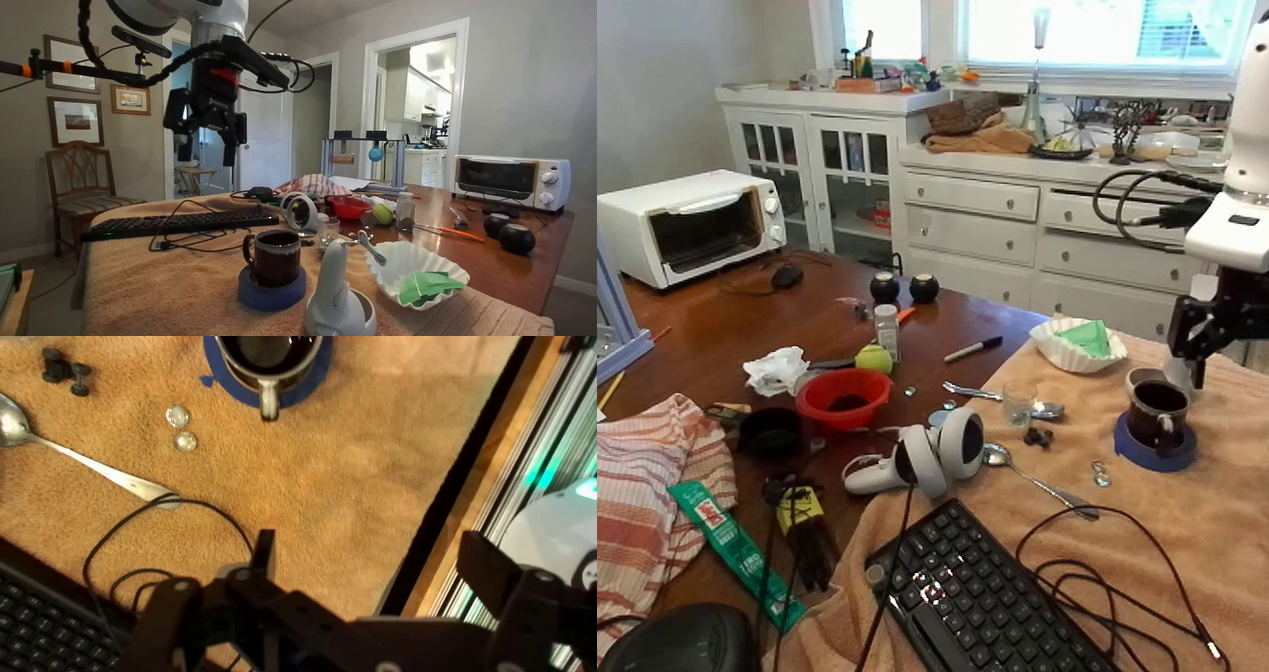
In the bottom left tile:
how far away is pixel column 382, row 637 from the camera in this shot
=> 8.8 cm
Range to pixel column 230, row 380?
=> 28.7 cm
The tape seen at column 298, row 394 — depth?
=> 29.6 cm
